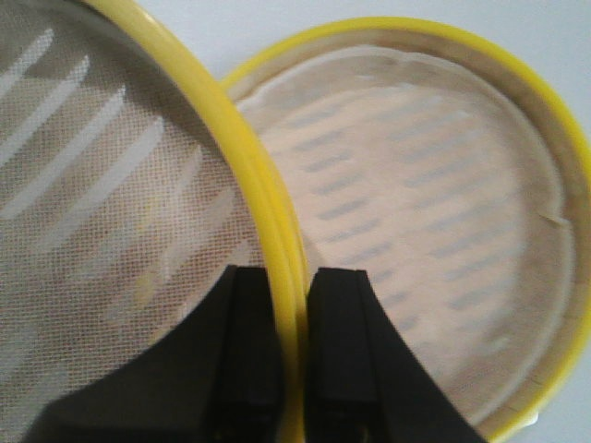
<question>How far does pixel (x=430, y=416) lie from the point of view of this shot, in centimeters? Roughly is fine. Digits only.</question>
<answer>7</answer>
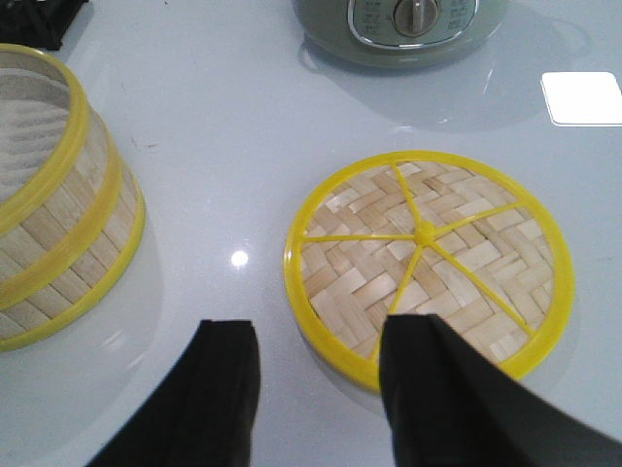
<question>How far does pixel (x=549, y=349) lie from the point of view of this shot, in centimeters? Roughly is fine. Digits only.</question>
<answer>33</answer>
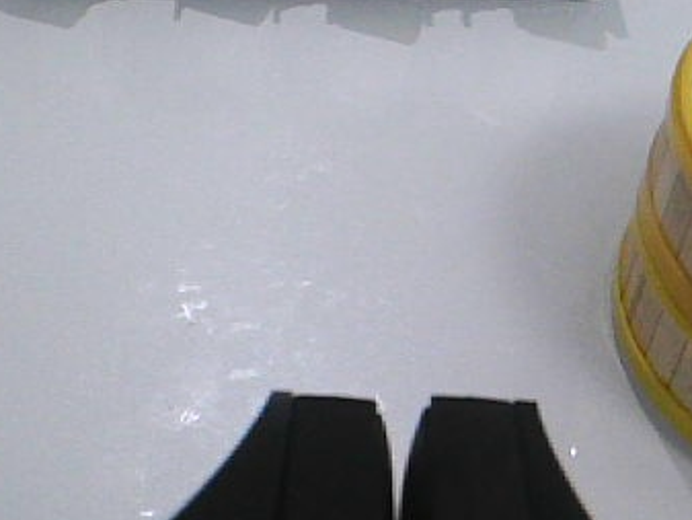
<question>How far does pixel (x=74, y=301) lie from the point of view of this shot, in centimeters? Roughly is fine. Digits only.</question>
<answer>49</answer>
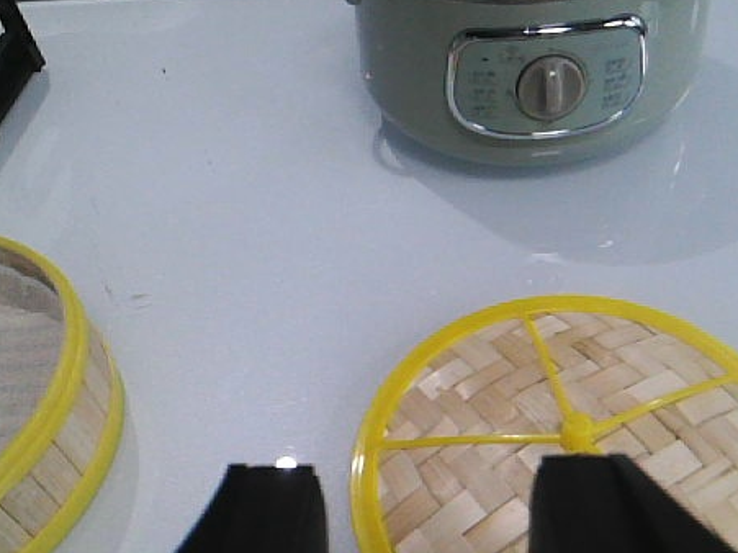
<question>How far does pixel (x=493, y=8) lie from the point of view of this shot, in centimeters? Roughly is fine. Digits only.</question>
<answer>46</answer>
